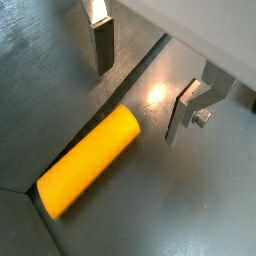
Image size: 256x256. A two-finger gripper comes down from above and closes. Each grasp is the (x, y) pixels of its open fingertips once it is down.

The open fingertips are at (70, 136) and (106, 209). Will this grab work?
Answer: No

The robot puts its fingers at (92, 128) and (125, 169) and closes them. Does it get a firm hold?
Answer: Yes

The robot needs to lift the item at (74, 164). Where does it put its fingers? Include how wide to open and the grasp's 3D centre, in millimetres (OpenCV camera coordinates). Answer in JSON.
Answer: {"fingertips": [[80, 138], [109, 186]], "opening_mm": 54, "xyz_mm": [-31, 24, 158]}

